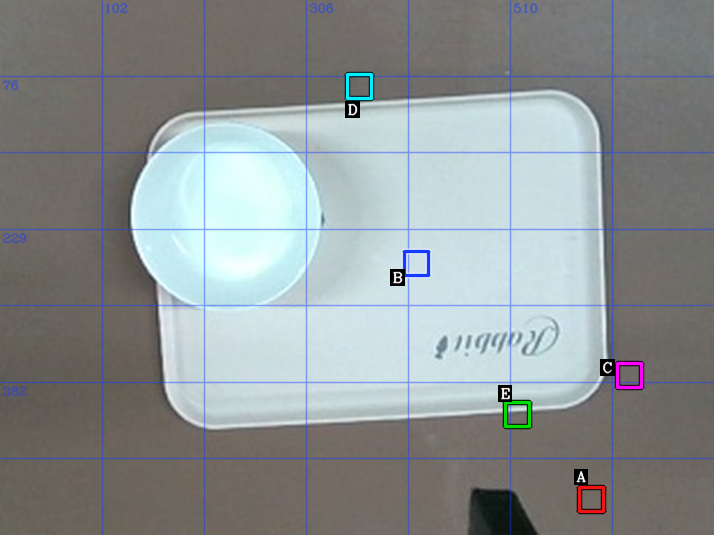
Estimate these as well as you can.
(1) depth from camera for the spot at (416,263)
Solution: It's roughly 62.2cm from the lens.
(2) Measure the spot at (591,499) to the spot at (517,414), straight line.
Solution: 8.2cm
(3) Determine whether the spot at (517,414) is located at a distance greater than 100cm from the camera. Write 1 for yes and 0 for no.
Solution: 0
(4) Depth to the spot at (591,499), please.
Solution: That's 66.5cm.
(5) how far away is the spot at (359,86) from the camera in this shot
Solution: Somewhere near 59.8cm.
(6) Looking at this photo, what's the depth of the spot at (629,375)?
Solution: That's 65.2cm.
